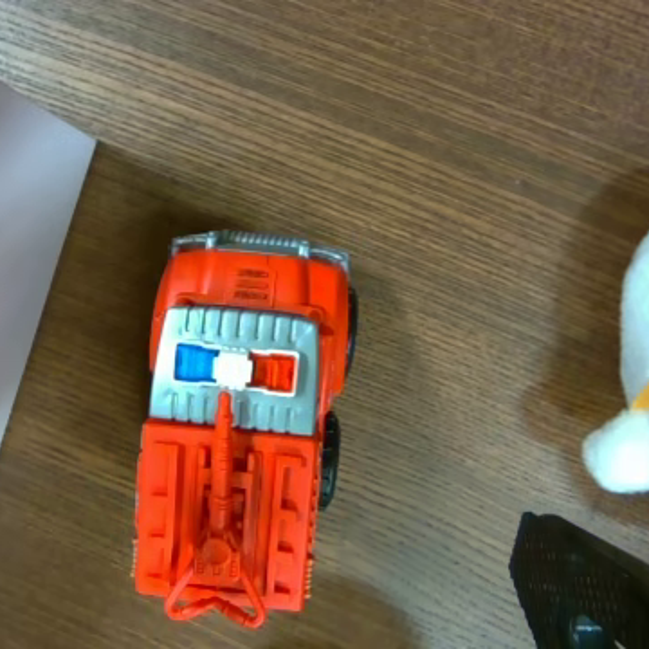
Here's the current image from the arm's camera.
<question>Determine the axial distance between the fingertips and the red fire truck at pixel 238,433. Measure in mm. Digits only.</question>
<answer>47</answer>
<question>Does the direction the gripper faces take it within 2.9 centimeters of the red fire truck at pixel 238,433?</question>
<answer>yes</answer>
